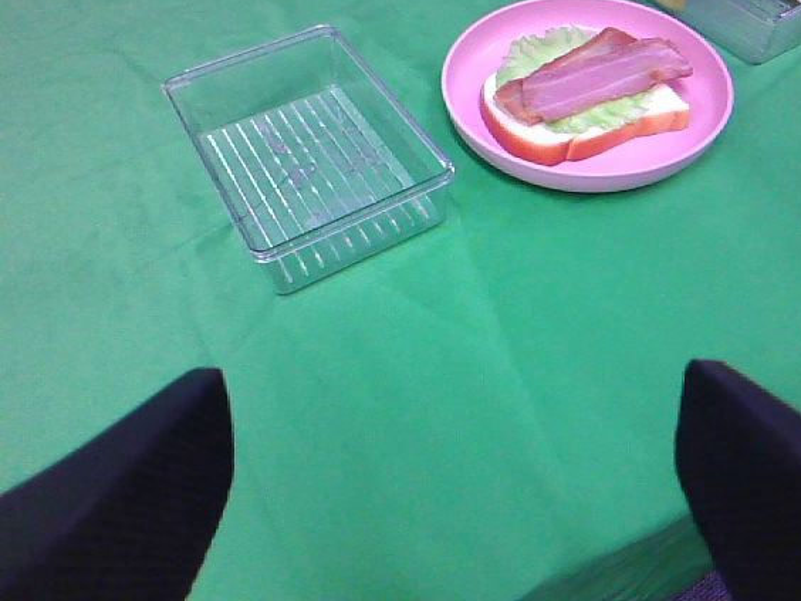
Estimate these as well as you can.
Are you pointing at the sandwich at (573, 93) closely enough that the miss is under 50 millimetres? no
